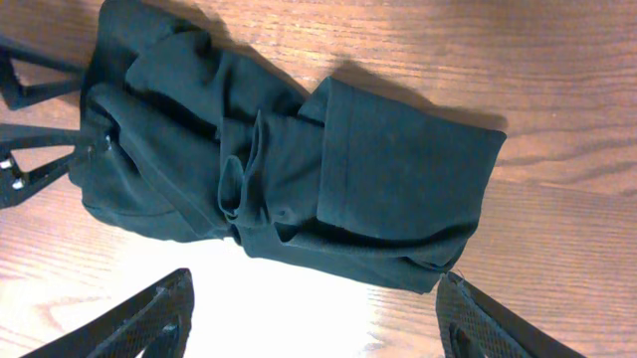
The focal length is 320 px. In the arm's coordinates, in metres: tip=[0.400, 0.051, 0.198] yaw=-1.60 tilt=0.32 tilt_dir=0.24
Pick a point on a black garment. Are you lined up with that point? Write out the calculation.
Black garment: at (334, 177)
Spot straight below the gripper: (334, 197)
Offset right in the picture ~ 0.000 m
Offset up in the picture ~ 0.015 m
Picture right, in the arm's axes = (cos(yaw), sin(yaw)) = (cos(-1.60), sin(-1.60)) = (-0.029, -1.000)
Picture up, in the arm's axes = (-sin(yaw), cos(yaw)) = (1.000, -0.029)
Move = offset right * picture right + offset up * picture up = 0.000 * (-0.029, -1.000) + 0.015 * (1.000, -0.029) = (0.015, 0.000) m
Goal = tip + move = (0.400, 0.051) + (0.015, 0.000) = (0.415, 0.051) m
Length of the move = sqrt(0.015**2 + 0.000**2) = 0.015 m
Lined up (within 0.02 m)? 0.015 < 0.02, so yes
